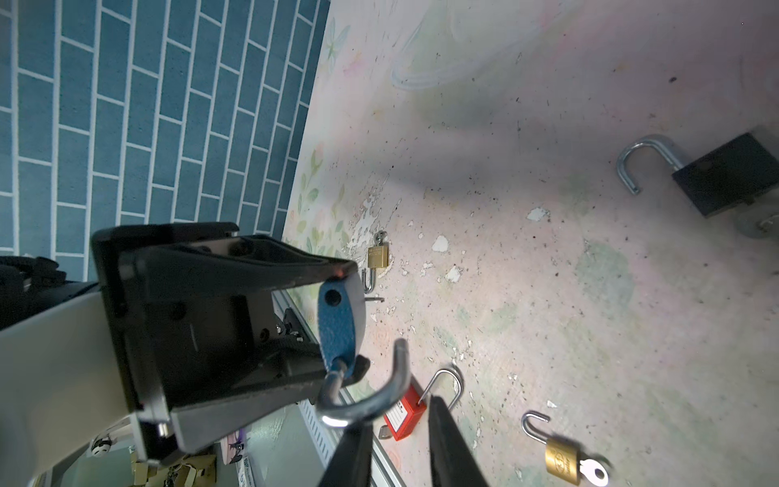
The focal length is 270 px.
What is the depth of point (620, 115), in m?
0.189
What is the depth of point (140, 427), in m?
0.119
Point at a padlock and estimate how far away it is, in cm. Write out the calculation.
Location: (564, 464)
Edges: (546, 469), (570, 443)
Apparent size = √((570 - 546)² + (469 - 443)²) = 35 px
Actual size ≈ 2.6 cm
Distance from the camera = focal length · actual size / apparent size = 270 · 2.6 / 35 = 20.1 cm
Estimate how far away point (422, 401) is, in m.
0.297
